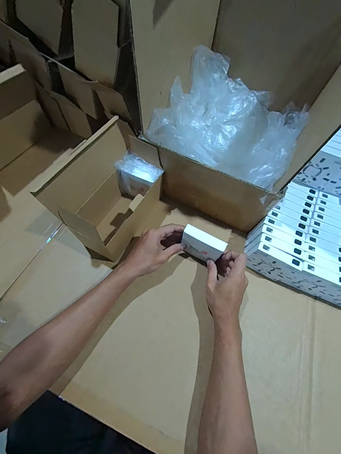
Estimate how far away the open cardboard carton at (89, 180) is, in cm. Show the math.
Endpoints: (155, 147), (71, 232)
Real size ≈ 25.1 cm
Size in the image = √((155 - 71)² + (232 - 147)²) = 120 px
Focal length ≈ 190 px
Distance = focal length · real size / size in the image = 190 · 25.1 / 120 = 39.7 cm
